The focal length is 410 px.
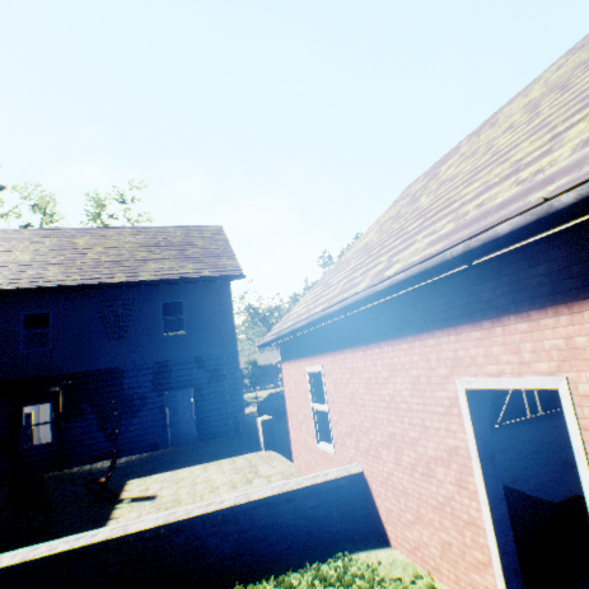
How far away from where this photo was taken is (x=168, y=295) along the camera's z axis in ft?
60.2

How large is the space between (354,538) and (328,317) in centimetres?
321

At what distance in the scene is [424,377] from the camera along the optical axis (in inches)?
177

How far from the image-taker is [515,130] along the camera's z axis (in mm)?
5362

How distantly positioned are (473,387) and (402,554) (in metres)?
2.99

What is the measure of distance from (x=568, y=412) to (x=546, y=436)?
8572mm

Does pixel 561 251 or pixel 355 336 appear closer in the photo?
pixel 561 251

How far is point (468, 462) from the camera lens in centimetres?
390

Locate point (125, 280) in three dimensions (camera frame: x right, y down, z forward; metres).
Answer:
(-7.05, -0.62, 17.81)

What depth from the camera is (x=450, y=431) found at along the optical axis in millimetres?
4121

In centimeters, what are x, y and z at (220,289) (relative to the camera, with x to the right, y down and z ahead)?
(-330, -26, 1900)

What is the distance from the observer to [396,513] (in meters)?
5.39

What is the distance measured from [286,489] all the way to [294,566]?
0.92 m

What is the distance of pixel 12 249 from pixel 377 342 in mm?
20170

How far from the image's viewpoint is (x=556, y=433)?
9.89 metres

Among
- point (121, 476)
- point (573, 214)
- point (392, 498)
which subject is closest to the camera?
point (573, 214)

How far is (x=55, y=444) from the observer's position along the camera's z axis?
16.2 meters

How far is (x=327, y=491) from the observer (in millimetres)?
6100

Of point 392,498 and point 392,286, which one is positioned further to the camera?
point 392,498

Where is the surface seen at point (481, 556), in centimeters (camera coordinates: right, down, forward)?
(180, 250, 384)

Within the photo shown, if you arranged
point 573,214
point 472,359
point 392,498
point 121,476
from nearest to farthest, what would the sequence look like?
point 573,214 → point 472,359 → point 392,498 → point 121,476

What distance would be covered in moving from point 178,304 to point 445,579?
25.1 metres

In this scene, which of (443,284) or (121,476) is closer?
(443,284)
